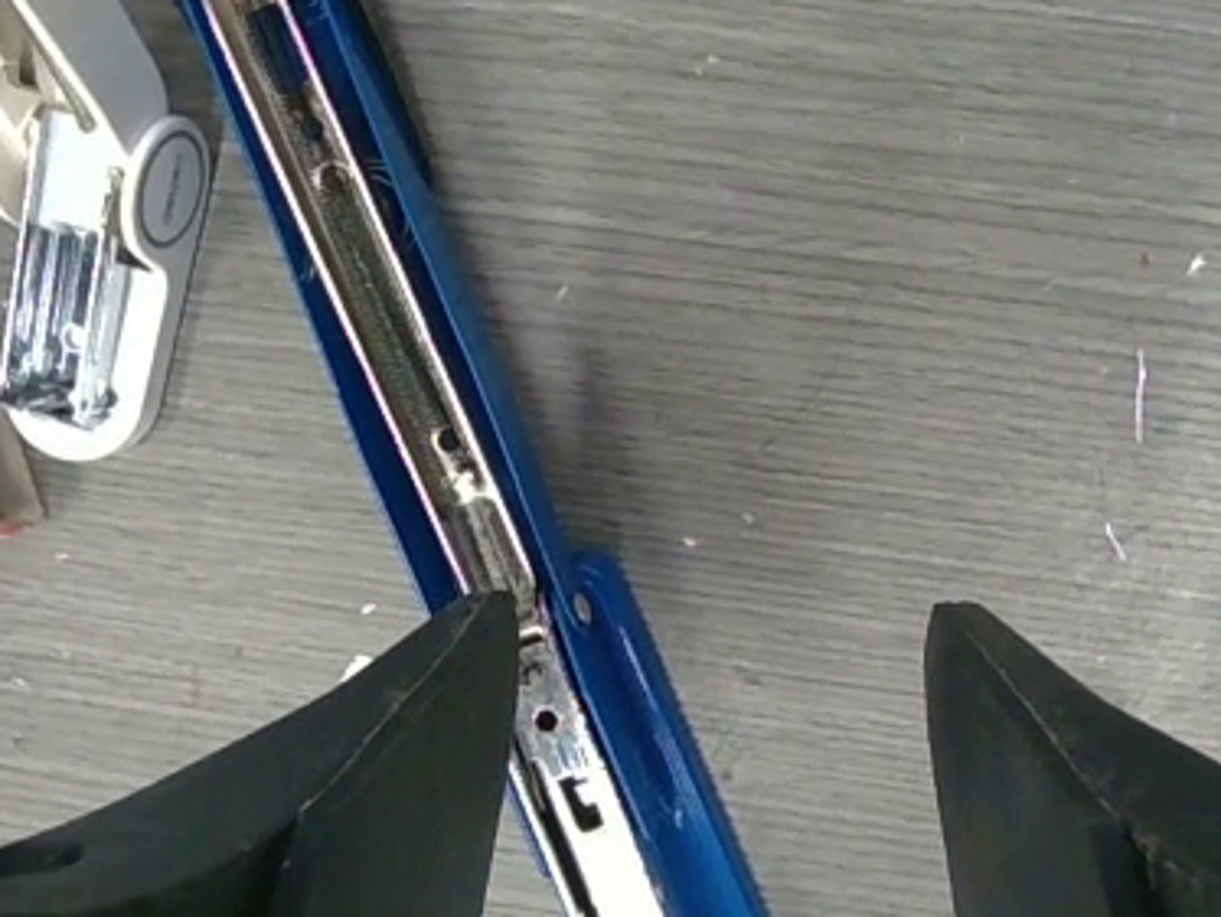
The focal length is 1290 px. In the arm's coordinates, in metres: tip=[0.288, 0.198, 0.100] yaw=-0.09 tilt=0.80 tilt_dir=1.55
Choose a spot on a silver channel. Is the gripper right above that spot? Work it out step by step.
Silver channel: pixel (576, 817)
Spot straight below the gripper: (760, 534)
Error right in the picture ≈ -0.029 m
Error up in the picture ≈ -0.045 m
Picture right, in the arm's axes = (cos(yaw), sin(yaw)) = (cos(-0.09), sin(-0.09)) = (0.996, -0.090)
Picture up, in the arm's axes = (-sin(yaw), cos(yaw)) = (0.090, 0.996)
Move = error right · picture right + error up · picture up = -0.029 · (0.996, -0.090) + (-0.045) · (0.090, 0.996) = (-0.033, -0.042) m
New position = tip + move = (0.288, 0.198) + (-0.033, -0.042) = (0.255, 0.156) m
Length of the move = √((-0.033)² + (-0.042)²) = 0.053 m
Lined up (within 0.02 m)? 0.053 ≥ 0.02, so no
